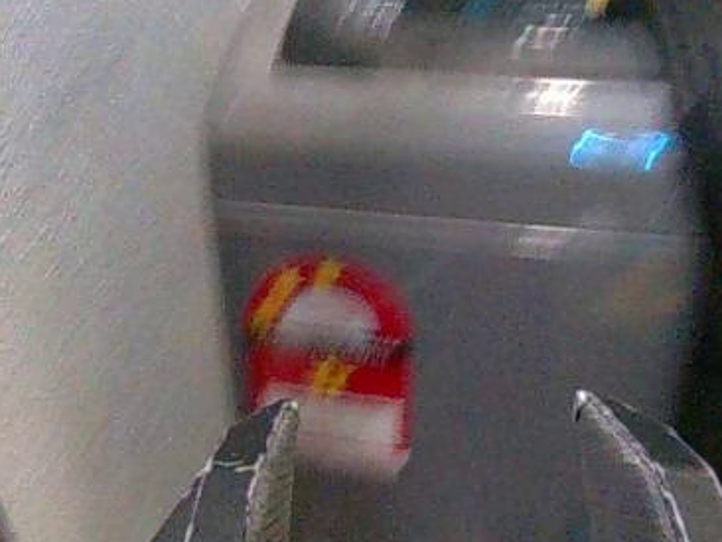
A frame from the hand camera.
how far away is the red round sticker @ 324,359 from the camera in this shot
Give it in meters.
I'd estimate 0.372m.

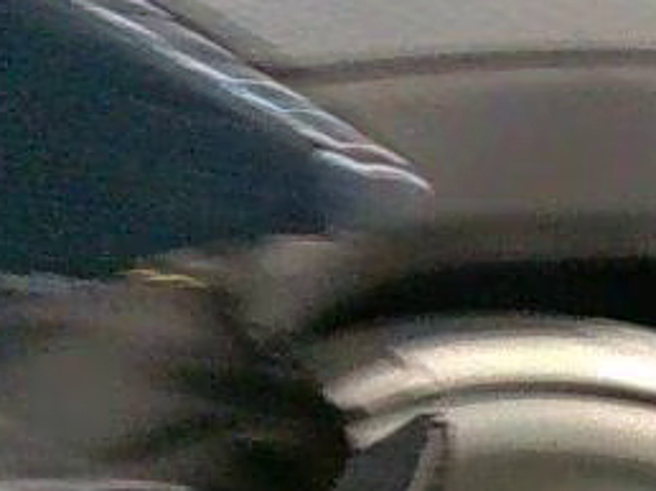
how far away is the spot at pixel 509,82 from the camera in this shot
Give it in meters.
I'd estimate 0.415m.

